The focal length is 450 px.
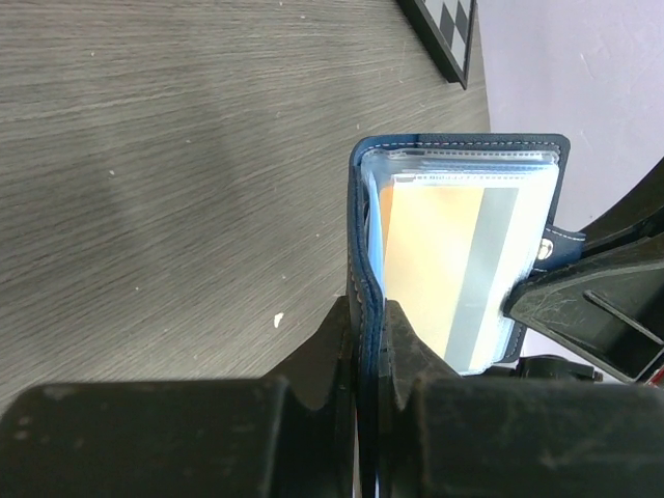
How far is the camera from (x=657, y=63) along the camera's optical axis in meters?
0.538

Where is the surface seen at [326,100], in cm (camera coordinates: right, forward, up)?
(-0.3, 33.0, 10.9)

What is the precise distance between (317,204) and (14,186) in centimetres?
18.2

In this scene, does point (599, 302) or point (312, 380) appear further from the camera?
point (599, 302)

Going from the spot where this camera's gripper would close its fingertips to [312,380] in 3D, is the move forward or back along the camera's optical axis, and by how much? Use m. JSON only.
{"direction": "back", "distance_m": 0.069}

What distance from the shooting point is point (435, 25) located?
1.442ft

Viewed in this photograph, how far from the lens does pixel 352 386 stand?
0.310 ft

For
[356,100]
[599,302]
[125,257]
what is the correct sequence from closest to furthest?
[599,302]
[125,257]
[356,100]

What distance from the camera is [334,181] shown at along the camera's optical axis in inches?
13.42

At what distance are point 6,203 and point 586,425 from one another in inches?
7.92

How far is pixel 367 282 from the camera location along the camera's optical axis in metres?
0.108

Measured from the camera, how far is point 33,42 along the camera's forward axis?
0.181m

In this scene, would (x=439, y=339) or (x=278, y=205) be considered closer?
(x=439, y=339)

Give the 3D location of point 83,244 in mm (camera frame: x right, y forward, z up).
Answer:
(-103, 196, 2)

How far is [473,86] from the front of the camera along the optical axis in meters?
0.594

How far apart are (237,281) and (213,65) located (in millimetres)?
119

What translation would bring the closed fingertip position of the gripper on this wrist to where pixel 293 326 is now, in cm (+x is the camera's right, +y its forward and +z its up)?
(-3.6, 15.3, -3.3)

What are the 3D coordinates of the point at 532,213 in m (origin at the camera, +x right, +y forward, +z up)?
(0.071, 0.152, 0.013)

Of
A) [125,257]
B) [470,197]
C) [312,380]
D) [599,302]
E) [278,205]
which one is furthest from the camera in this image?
[278,205]

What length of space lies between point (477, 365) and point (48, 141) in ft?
0.647

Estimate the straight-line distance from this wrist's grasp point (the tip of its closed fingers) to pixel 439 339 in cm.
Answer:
4.7

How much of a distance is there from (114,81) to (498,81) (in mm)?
590

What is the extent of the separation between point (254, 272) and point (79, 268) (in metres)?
0.099

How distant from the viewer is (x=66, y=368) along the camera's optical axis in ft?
0.627

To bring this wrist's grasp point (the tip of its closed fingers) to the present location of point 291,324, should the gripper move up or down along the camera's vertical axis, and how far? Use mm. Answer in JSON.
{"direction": "down", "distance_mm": 31}

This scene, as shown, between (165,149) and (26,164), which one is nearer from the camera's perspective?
(26,164)

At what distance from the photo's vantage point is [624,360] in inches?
7.50
